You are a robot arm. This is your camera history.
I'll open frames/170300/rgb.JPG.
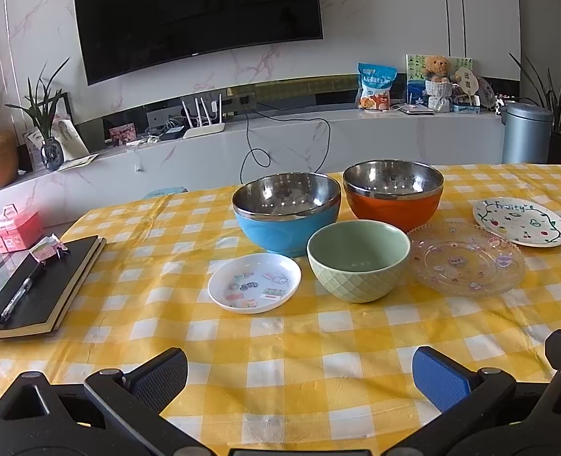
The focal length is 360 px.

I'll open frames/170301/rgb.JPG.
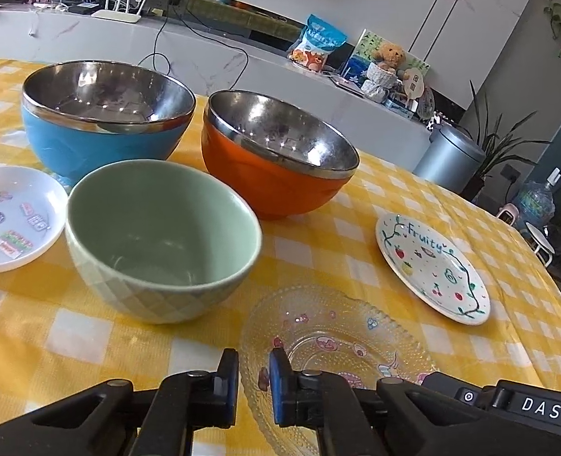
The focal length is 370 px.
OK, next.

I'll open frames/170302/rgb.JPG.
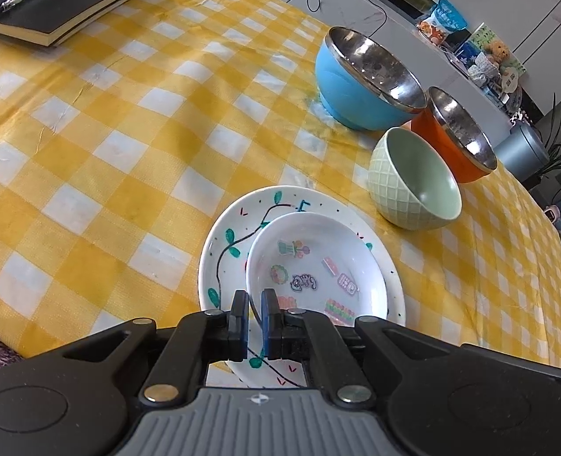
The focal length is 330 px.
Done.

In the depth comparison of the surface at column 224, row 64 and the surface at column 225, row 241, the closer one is the surface at column 225, row 241.
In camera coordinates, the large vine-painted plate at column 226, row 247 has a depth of 0.184 m.
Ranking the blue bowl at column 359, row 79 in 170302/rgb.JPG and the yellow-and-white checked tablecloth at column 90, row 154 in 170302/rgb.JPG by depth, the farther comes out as the blue bowl.
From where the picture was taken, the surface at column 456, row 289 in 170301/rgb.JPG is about 0.335 m away.
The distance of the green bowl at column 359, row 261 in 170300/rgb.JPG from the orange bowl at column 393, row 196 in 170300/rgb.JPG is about 0.084 m.
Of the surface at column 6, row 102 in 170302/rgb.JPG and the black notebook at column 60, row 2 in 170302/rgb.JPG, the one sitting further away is the black notebook at column 60, row 2 in 170302/rgb.JPG.
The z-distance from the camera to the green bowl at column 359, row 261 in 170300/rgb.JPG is 0.374 m.
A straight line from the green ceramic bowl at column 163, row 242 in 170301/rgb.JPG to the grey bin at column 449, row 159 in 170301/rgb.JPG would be 1.538 m long.
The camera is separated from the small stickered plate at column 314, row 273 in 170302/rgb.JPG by 0.203 m.
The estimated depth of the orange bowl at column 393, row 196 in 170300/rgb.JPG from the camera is 0.387 m.
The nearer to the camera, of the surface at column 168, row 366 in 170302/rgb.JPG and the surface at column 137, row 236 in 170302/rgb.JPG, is the surface at column 168, row 366 in 170302/rgb.JPG.
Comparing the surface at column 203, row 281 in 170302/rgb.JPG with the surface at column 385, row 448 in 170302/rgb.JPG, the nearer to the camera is the surface at column 385, row 448 in 170302/rgb.JPG.
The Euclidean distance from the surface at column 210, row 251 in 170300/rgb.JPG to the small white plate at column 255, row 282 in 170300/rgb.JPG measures 0.102 m.
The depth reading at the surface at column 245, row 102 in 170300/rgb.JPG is 1.798 m.
